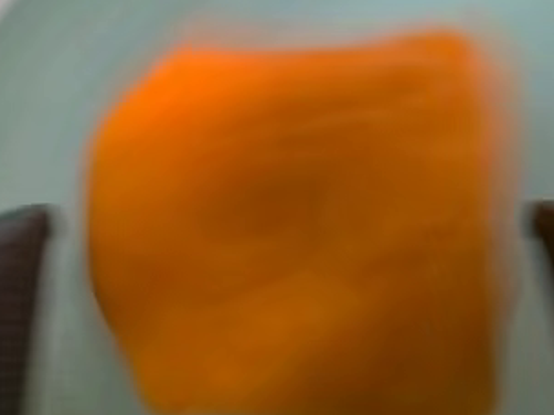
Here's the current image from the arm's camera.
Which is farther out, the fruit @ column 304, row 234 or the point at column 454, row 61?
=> The point at column 454, row 61
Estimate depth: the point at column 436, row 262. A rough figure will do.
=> 91 mm
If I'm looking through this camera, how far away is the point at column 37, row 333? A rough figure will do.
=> 89 mm
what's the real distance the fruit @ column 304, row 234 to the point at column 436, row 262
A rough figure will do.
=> 16 mm
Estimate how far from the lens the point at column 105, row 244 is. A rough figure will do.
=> 97 mm
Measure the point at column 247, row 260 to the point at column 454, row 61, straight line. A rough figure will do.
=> 49 mm
